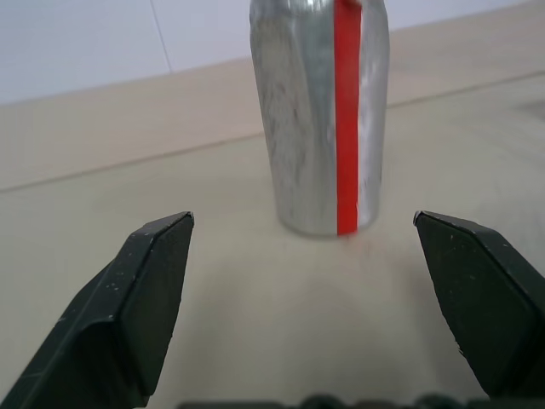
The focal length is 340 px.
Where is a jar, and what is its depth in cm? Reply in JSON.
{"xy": [322, 116], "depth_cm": 13.0}
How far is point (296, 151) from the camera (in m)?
0.143
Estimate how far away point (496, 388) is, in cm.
6.7
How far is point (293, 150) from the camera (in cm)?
14.4
